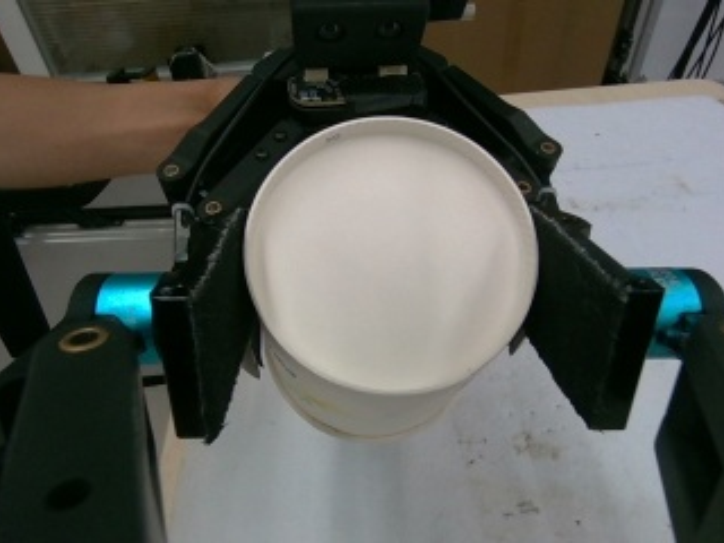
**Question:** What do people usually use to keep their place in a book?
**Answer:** A bookmark

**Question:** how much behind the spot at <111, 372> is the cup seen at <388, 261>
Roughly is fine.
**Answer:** Approximately 33 millimetres.

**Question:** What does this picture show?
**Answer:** A black robotic gripper is holding a round white container, such as a paper cup or tub, above a pale work surface.

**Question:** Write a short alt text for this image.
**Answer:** A white round container held between the black jaws of a gripper.

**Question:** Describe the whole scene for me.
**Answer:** A round white container sits between two black padded jaws, with shiny blue cylindrical parts on either side. Below it is a pale surface with some brownish marks. A person's bare arm reaches in from the left, and there is a brown panel in the background.

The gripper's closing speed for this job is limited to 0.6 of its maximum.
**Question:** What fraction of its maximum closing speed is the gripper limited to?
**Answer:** It is limited to 0.6 of its maximum closing speed.

